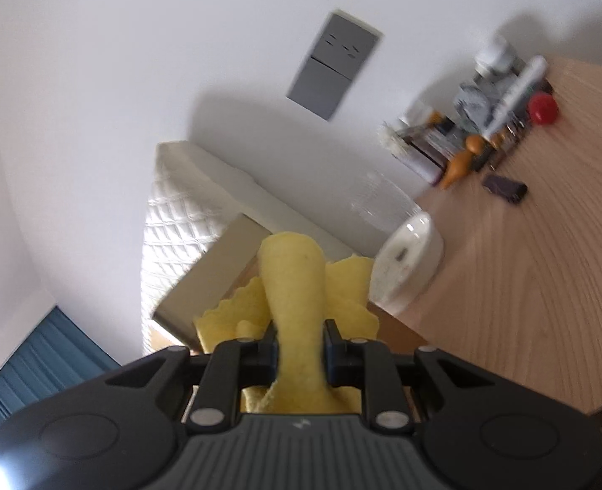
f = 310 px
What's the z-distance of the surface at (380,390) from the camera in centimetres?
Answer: 6.6
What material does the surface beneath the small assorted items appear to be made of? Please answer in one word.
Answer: Wood
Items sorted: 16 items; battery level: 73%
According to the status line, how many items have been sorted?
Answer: The status line states that 16 items have been sorted.
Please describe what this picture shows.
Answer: A black gripper holds a yellow cloth near a surface with a white container and assorted small items, beside a pale wall.
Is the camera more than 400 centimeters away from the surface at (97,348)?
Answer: no
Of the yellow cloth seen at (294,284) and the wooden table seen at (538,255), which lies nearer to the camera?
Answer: yellow cloth
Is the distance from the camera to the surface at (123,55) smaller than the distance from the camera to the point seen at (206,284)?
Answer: no
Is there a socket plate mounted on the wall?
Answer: Yes, there is a grey socket plate on the wall.
